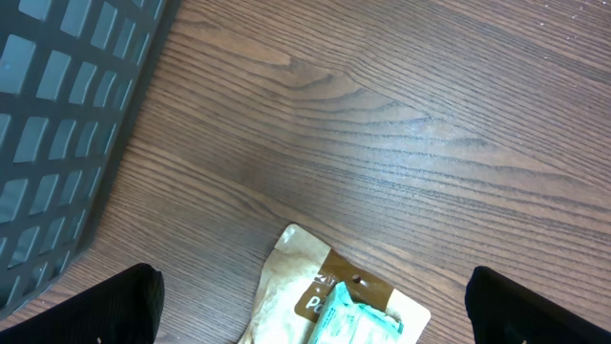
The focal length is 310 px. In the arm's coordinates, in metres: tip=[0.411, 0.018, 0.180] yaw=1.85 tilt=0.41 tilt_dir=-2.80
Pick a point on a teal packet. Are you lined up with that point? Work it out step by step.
Teal packet: pixel (353, 324)
Where the gripper would land: (312, 201)
Error right in the image ≈ 0.035 m
Error up in the image ≈ -0.094 m
Image right, in the arm's axes = (cos(yaw), sin(yaw)) = (cos(1.85), sin(1.85)) = (-0.276, 0.961)
Image up, in the arm's axes = (-sin(yaw), cos(yaw)) = (-0.961, -0.276)
Move = error right × image right + error up × image up = 0.035 × (-0.276, 0.961) + (-0.094) × (-0.961, -0.276) = (0.081, 0.060) m
New position = tip + move = (0.411, 0.018) + (0.081, 0.060) = (0.492, 0.078) m
Length of the move = √(0.081² + 0.060²) = 0.101 m
Lined up (within 0.02 m)? 0.101 ≥ 0.02, so no
